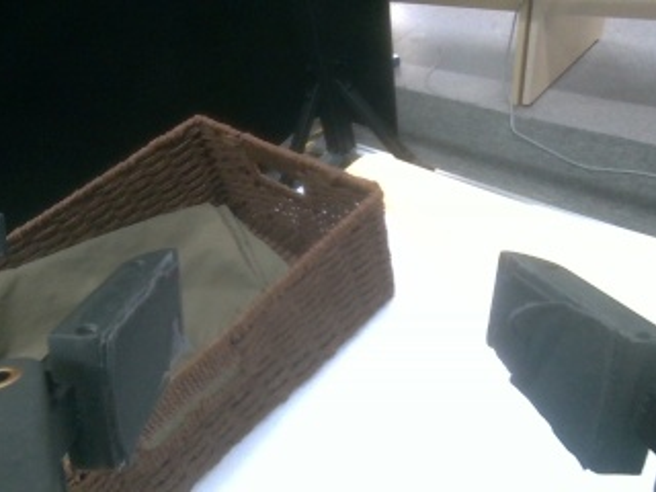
- I'm trying to figure out if point [111, 341] or the basket seen at [312, 298] is closer to the camera. Which?
= point [111, 341]
- Measure the basket seen at [312, 298] to point [466, 35], straight line. I need it in feet. Leave out the unit.
= 7.4
- Is the separation between point [560, 60] and the camera under 10 feet? (Y/N)
= Y.
